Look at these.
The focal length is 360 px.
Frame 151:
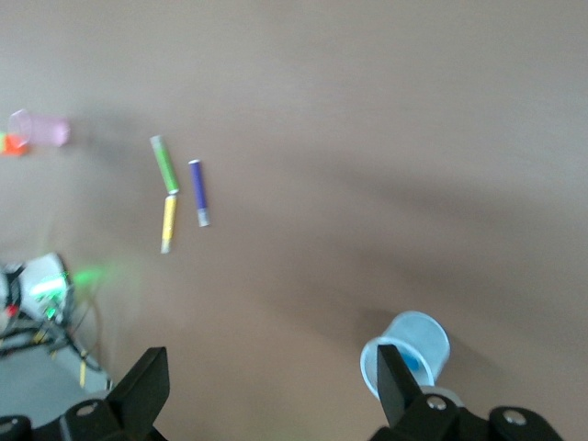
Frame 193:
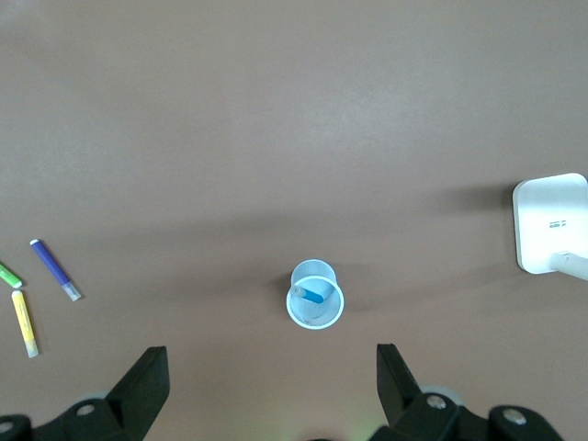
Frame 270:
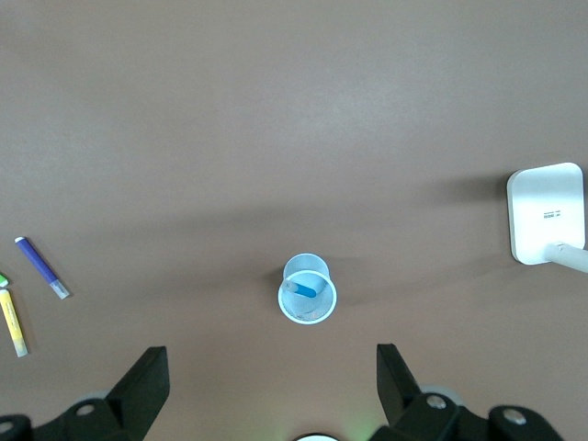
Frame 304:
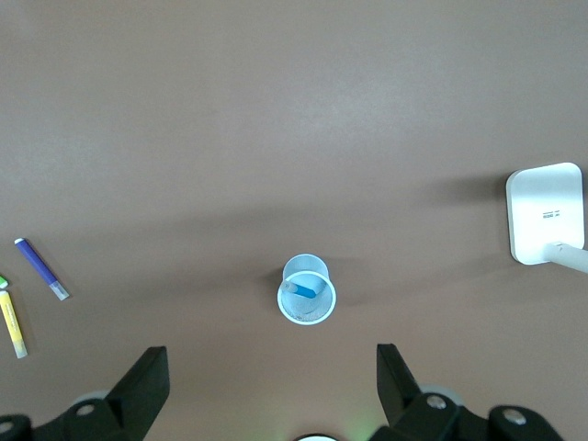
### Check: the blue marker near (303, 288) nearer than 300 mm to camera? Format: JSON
{"answer": false}

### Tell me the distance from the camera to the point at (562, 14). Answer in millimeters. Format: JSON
{"answer_mm": 557}

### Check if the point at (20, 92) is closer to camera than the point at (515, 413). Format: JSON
{"answer": false}

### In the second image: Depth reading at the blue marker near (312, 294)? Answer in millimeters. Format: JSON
{"answer_mm": 620}

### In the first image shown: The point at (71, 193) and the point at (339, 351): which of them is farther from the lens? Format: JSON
{"answer": "point at (71, 193)"}

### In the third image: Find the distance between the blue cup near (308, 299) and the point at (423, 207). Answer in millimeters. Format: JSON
{"answer_mm": 256}

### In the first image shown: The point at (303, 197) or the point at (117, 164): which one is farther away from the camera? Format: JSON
{"answer": "point at (117, 164)"}

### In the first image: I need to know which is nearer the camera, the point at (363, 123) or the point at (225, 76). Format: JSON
{"answer": "point at (363, 123)"}

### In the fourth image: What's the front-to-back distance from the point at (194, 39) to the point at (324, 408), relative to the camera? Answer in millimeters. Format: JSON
{"answer_mm": 122}

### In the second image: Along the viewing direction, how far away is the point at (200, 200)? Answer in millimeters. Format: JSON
{"answer_mm": 631}

